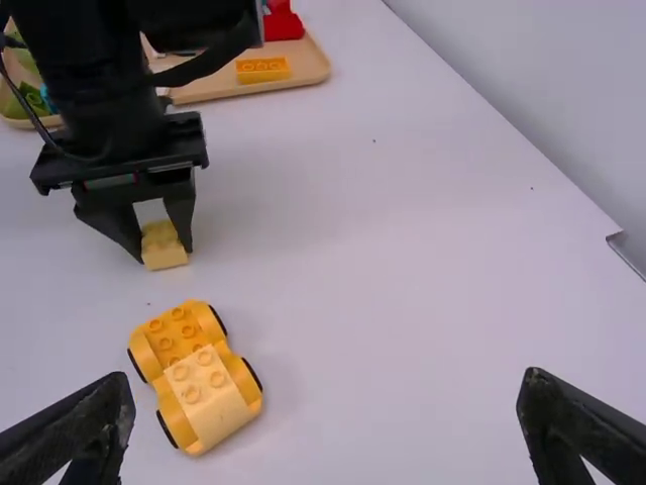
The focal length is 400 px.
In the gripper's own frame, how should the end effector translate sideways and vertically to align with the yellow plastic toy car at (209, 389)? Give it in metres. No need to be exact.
0.07 metres left, 0.10 metres down
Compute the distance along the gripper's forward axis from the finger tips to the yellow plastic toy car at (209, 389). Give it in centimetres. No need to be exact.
approx. 10 centimetres
